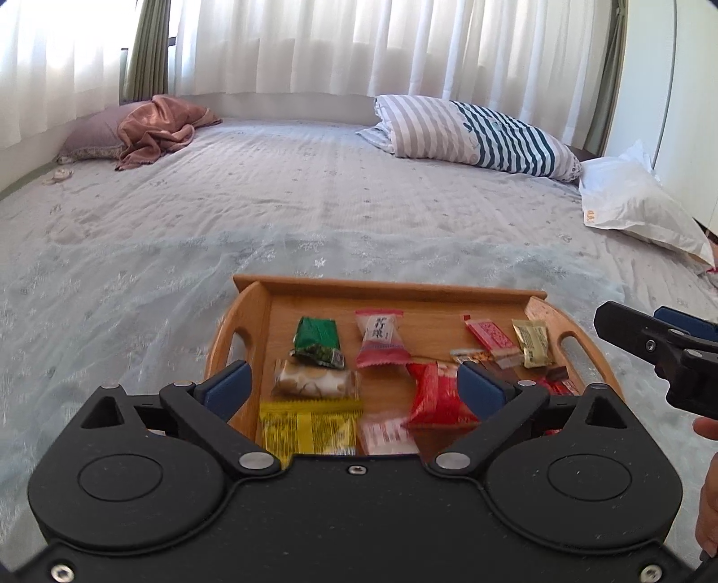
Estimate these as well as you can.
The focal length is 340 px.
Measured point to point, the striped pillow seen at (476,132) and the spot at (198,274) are 43 in apart.
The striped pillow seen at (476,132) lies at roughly 42 in from the camera.
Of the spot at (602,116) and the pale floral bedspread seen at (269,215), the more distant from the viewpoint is the spot at (602,116).
